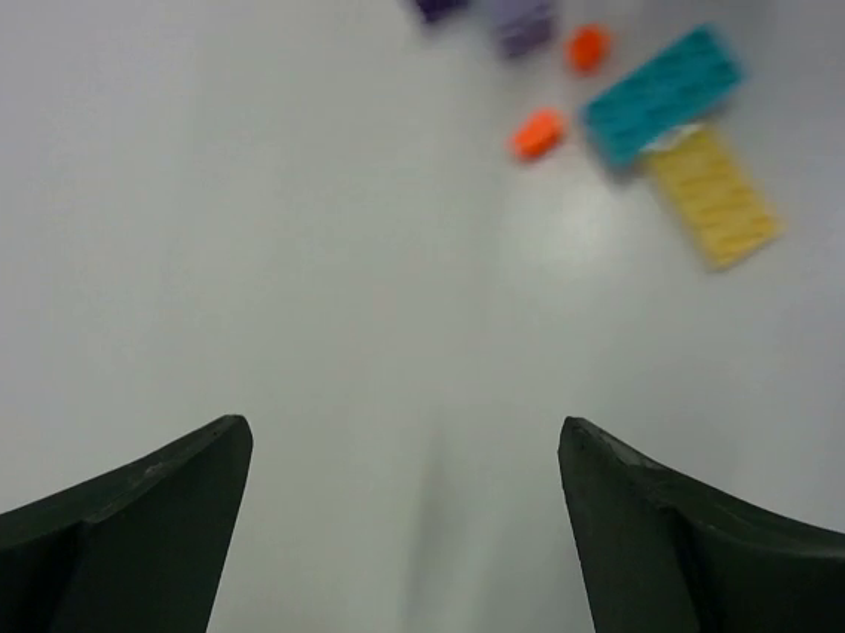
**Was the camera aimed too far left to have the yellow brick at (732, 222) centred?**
yes

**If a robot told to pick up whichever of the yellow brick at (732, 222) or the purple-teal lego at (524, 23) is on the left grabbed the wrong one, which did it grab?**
the yellow brick

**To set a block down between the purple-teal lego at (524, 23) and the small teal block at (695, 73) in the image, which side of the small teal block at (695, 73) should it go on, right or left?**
left

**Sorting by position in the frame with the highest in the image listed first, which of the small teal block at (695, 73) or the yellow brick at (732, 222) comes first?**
the small teal block

